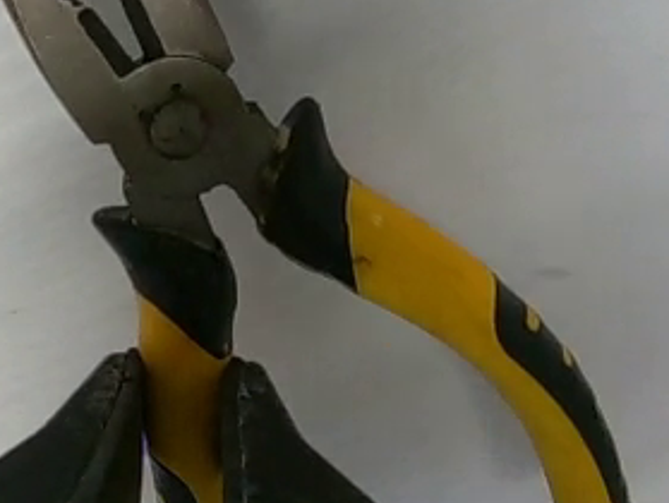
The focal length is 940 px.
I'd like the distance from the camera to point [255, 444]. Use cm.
It's 10.4 cm away.
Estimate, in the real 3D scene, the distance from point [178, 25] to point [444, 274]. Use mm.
Roughly 51 mm.
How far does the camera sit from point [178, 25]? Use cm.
About 12.2 cm.
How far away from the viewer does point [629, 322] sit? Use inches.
The depth is 7.3 in.
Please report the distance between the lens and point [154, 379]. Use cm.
13.7 cm, roughly.
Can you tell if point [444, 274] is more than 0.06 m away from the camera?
Yes
